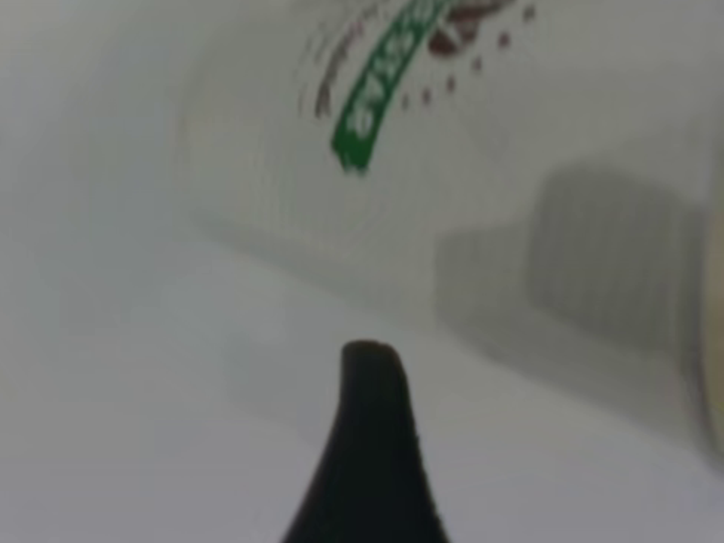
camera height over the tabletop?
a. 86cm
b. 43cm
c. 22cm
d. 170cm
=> c
